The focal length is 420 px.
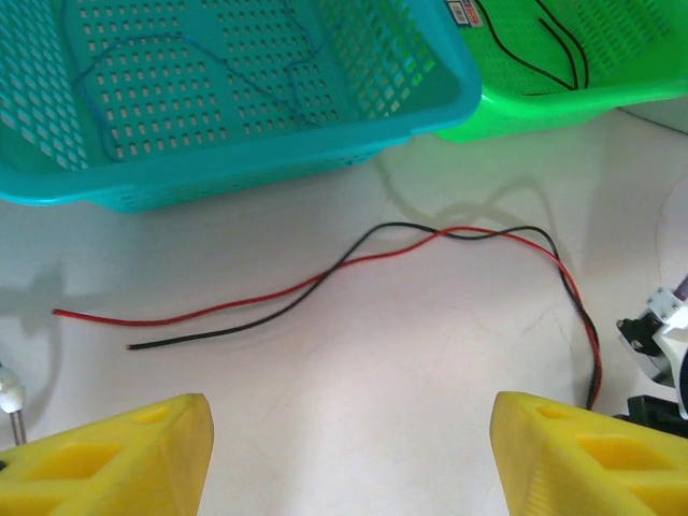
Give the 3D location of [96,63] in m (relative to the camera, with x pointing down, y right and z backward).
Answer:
(-0.139, -0.179, -0.301)

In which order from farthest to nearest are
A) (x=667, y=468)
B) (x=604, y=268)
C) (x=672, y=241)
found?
(x=672, y=241) > (x=604, y=268) > (x=667, y=468)

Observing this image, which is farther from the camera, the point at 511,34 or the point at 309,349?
the point at 511,34

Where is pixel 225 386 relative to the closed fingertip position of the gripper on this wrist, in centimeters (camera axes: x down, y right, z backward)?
(4.5, -7.6, -16.7)

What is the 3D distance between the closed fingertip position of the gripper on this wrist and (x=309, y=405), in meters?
0.188

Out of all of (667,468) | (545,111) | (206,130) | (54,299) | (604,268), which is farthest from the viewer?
(604,268)

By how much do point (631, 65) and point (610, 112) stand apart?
0.192ft

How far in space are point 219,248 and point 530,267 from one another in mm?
247

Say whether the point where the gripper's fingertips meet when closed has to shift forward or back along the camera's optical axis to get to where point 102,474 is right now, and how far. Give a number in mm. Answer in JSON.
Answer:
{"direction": "back", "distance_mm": 32}

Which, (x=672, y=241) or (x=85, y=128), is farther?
(x=672, y=241)

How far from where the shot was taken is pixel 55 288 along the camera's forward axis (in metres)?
0.254

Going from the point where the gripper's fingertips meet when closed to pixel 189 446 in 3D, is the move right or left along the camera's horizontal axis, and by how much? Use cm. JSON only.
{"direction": "left", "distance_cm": 3.2}

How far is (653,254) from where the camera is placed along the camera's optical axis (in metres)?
0.390

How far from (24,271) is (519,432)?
286mm

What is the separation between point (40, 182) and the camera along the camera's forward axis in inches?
6.71

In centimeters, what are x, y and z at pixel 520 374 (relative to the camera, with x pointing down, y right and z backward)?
(8.8, 13.2, -31.6)

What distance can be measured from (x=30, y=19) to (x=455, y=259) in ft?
1.071

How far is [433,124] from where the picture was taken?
9.09 inches

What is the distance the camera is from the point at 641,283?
375 millimetres

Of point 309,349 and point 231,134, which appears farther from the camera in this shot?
point 231,134

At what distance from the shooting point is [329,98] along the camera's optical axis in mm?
346

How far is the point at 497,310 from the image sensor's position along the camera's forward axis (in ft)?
1.076

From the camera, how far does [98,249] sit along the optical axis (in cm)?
26.7

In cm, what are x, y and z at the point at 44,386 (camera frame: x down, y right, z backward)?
(7.3, -17.0, -23.7)

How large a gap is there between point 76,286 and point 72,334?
0.030 metres

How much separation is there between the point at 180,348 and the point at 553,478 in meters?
0.237

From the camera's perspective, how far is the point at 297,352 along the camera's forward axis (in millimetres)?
279
